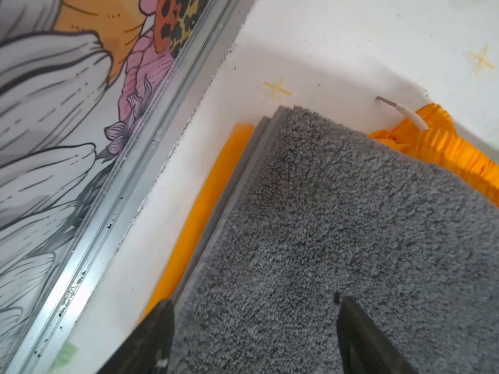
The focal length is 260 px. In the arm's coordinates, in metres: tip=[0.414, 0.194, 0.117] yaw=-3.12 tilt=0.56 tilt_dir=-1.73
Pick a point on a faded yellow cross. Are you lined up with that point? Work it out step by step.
Faded yellow cross: at (479, 57)
Spot straight below the gripper: (244, 274)
Offset right in the picture ~ 0.223 m
Offset up in the picture ~ 0.160 m
Picture right, in the arm's axes = (cos(yaw), sin(yaw)) = (cos(-3.12), sin(-3.12)) = (-1.000, -0.022)
Picture up, in the arm's axes = (-sin(yaw), cos(yaw)) = (0.022, -1.000)
Move = offset right * picture right + offset up * picture up = 0.223 * (-1.000, -0.022) + 0.160 * (0.022, -1.000) = (-0.219, -0.165) m
New position = tip + move = (0.414, 0.194) + (-0.219, -0.165) = (0.195, 0.029) m
Distance to move = sqrt((-0.219)**2 + (-0.165)**2) = 0.274 m
Lined up (within 0.02 m)? 0.274 >= 0.02, so no
